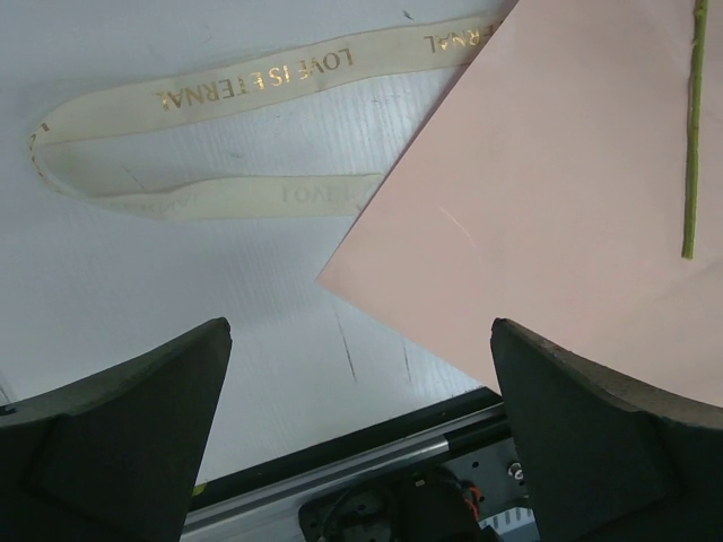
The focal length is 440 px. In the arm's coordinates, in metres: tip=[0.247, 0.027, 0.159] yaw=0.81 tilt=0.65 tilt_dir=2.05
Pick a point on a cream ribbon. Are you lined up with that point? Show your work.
Cream ribbon: pixel (170, 102)
Spot straight below the gripper: (307, 245)
Error right in the picture ~ -0.072 m
Error up in the picture ~ 0.085 m
Picture right, in the arm's axes = (cos(yaw), sin(yaw)) = (cos(0.81), sin(0.81)) = (0.689, 0.724)
Picture up, in the arm's axes = (-sin(yaw), cos(yaw)) = (-0.724, 0.689)
Move = error right * picture right + error up * picture up = -0.072 * (0.689, 0.724) + 0.085 * (-0.724, 0.689) = (-0.111, 0.006) m
New position = tip + move = (0.247, 0.027) + (-0.111, 0.006) = (0.136, 0.033) m
Length of the move = sqrt((-0.111)**2 + 0.006**2) = 0.111 m
Lined up (within 0.02 m)? 0.111 >= 0.02, so no
